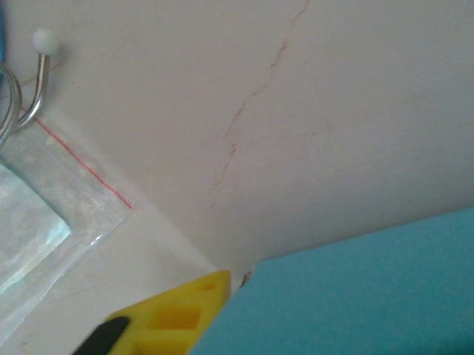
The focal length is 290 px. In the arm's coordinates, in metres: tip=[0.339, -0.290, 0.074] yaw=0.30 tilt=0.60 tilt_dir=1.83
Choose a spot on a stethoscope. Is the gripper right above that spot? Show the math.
Stethoscope: at (45, 41)
Going straight down, the gripper lands at: (239, 261)
Gap right in the picture ≈ -0.097 m
Gap up in the picture ≈ 0.113 m
Picture right, in the arm's axes = (cos(yaw), sin(yaw)) = (cos(0.30), sin(0.30)) = (0.955, 0.296)
Picture up, in the arm's axes = (-sin(yaw), cos(yaw)) = (-0.296, 0.955)
Move = gap right × picture right + gap up × picture up = -0.097 × (0.955, 0.296) + 0.113 × (-0.296, 0.955) = (-0.126, 0.079) m
Goal = tip + move = (0.339, -0.290) + (-0.126, 0.079) = (0.213, -0.211) m
Length of the move = √((-0.126)² + 0.079²) = 0.149 m
Lined up (within 0.02 m)? 0.149 ≥ 0.02, so no
